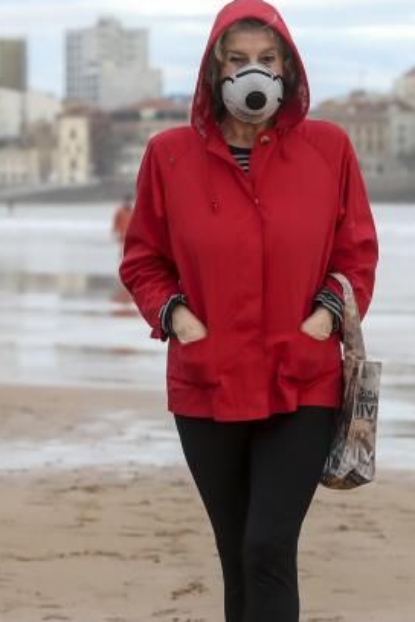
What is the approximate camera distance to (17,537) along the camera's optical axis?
27.1 feet

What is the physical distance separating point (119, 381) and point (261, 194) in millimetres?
10847

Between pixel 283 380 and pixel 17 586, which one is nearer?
pixel 283 380

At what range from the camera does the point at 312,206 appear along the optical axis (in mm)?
4526

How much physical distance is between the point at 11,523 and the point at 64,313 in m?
15.7

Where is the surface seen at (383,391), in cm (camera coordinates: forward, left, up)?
(1487, -116, -53)

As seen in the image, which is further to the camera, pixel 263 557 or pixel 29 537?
pixel 29 537

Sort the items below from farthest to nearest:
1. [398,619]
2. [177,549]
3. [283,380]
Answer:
[177,549], [398,619], [283,380]

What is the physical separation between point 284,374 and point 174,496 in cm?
498

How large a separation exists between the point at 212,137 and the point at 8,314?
63.4 feet

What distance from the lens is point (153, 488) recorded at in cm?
964

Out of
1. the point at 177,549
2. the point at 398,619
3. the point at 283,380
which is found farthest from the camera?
the point at 177,549

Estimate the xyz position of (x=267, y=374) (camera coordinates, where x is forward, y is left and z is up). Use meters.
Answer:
(4.45, -0.12, -0.13)

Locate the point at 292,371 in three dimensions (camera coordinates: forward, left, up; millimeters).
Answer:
(4452, -167, -119)

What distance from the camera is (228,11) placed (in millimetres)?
4588

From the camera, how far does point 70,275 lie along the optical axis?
3553 centimetres

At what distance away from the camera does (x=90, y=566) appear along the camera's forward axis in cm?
759

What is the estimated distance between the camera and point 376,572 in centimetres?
749

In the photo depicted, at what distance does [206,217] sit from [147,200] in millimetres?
190

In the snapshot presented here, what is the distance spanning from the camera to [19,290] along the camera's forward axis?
29.7 m

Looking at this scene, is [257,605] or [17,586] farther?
[17,586]

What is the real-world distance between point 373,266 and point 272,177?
1.02ft

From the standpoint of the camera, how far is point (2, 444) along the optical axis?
11.5 metres
